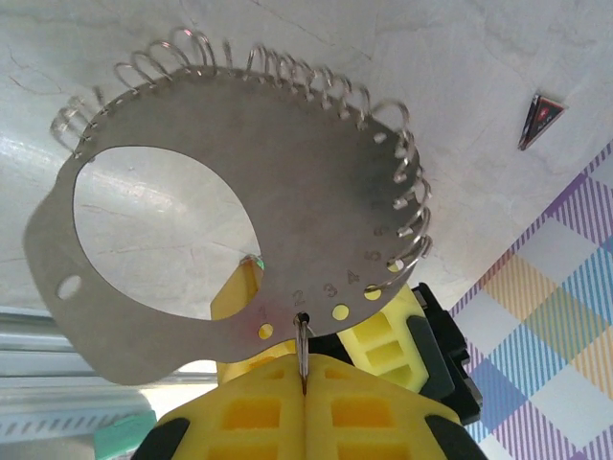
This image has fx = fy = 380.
The spot at pixel (209, 330) sits 12.1 centimeters from the camera.
From the camera, the spot at pixel (520, 352) is more distant than the spot at pixel (52, 206) by 49.9 centimeters.
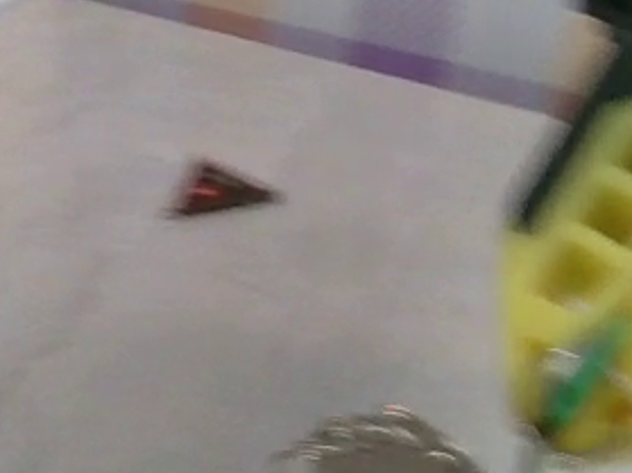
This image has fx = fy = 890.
The spot at pixel (193, 46) sits 74.4 centimeters from the camera.
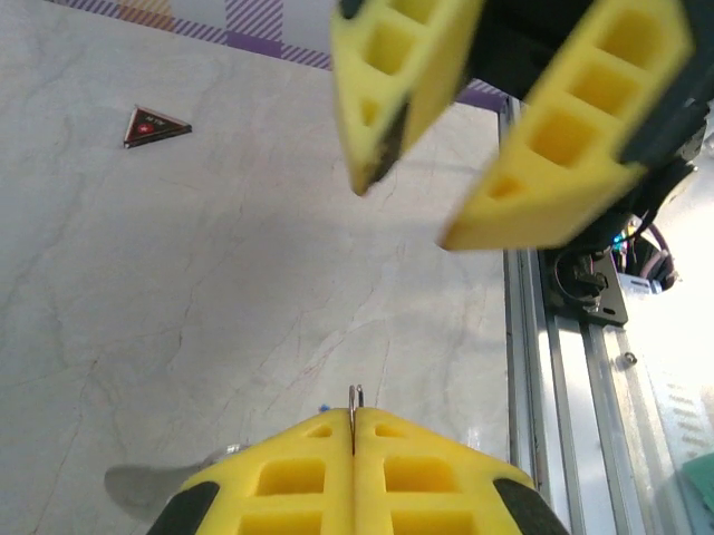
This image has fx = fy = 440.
The spot at pixel (523, 175) sits 8.8 centimeters from the camera.
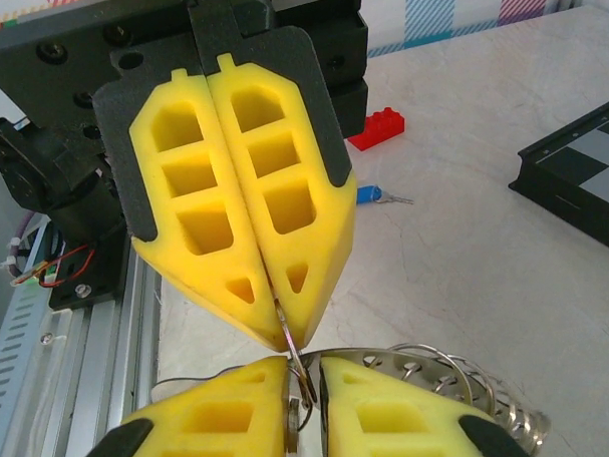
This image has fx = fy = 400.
The spot at pixel (102, 98) sits 8.7 centimeters from the camera.
